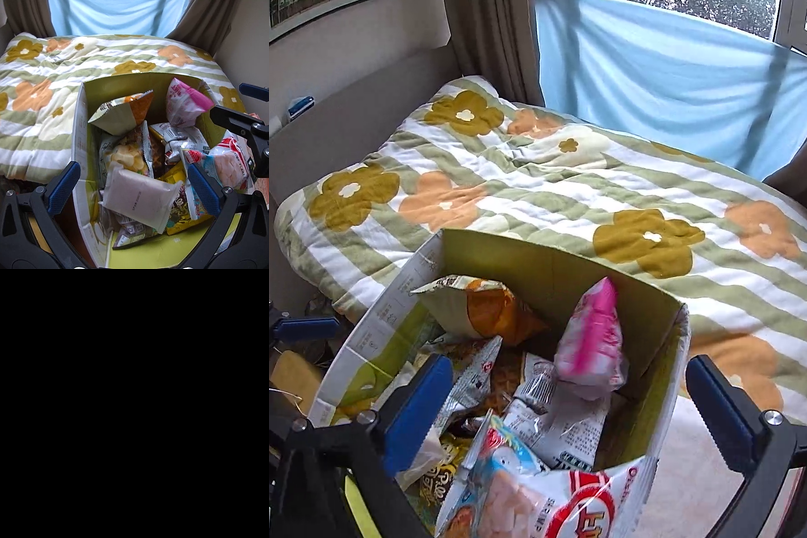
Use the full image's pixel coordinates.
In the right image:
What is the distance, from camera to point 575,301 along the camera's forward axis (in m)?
0.252

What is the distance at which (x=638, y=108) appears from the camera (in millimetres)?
1100

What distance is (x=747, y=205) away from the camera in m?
0.699

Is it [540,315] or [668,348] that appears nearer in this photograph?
[668,348]

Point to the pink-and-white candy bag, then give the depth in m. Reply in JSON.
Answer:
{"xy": [594, 336], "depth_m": 0.189}

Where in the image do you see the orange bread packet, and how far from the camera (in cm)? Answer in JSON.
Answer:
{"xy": [485, 305], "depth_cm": 22.7}

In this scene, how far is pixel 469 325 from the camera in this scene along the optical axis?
23.8 cm

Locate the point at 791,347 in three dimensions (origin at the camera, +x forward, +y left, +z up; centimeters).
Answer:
(42.2, -58.2, -18.0)

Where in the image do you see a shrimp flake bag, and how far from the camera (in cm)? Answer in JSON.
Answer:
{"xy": [531, 499], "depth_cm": 10.6}

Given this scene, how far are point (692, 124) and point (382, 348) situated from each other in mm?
1367

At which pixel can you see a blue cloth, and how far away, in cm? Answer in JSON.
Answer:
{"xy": [657, 74], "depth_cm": 92.6}

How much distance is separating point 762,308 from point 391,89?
151.9 cm

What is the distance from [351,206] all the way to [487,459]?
2.669ft

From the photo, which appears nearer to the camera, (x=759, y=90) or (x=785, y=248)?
(x=785, y=248)

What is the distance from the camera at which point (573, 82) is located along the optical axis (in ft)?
3.803

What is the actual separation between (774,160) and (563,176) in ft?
3.377

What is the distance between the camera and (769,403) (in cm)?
36.8

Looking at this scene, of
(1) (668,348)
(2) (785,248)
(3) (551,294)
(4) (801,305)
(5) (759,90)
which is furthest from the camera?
(5) (759,90)

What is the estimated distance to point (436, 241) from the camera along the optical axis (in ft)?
0.896

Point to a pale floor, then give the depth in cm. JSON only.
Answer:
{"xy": [694, 468], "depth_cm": 20.8}

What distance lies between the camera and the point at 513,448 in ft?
0.488

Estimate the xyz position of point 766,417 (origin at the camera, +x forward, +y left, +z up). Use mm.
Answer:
(54, -69, -46)

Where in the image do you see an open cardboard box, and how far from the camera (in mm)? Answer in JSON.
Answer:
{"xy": [394, 305], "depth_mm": 243}
